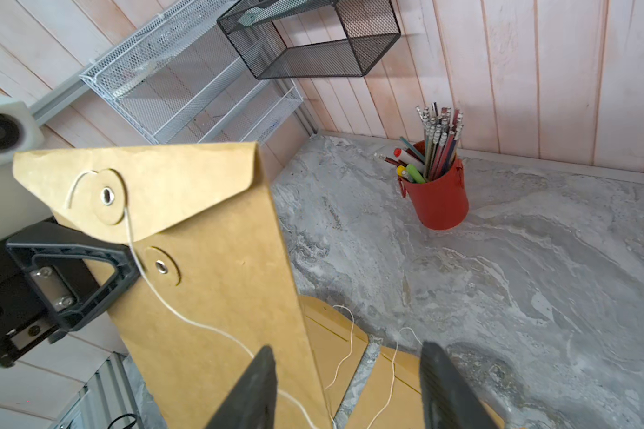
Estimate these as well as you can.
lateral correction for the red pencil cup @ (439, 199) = right
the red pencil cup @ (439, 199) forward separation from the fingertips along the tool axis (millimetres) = 371
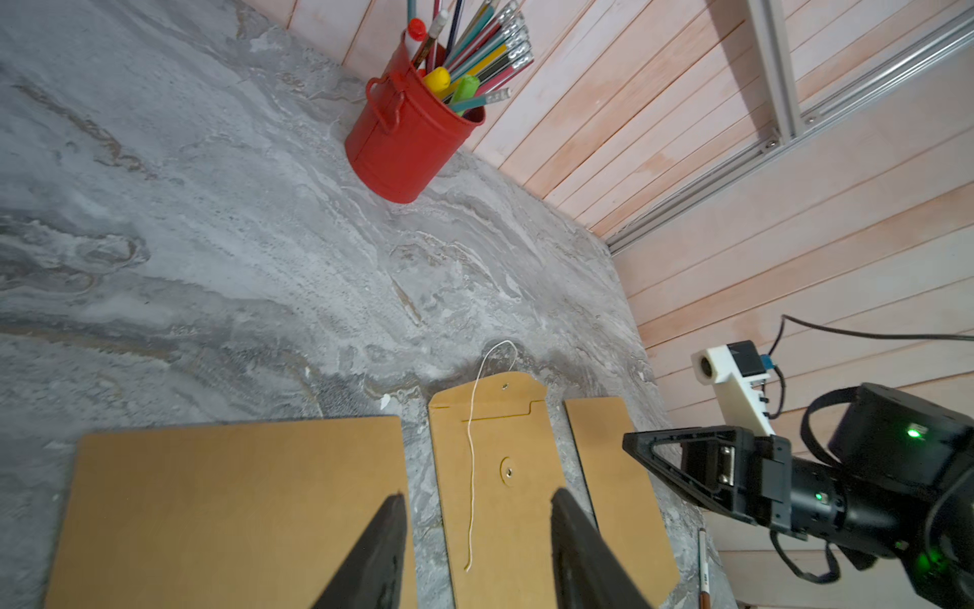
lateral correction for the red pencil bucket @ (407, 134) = left
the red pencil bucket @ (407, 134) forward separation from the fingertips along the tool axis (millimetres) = 277
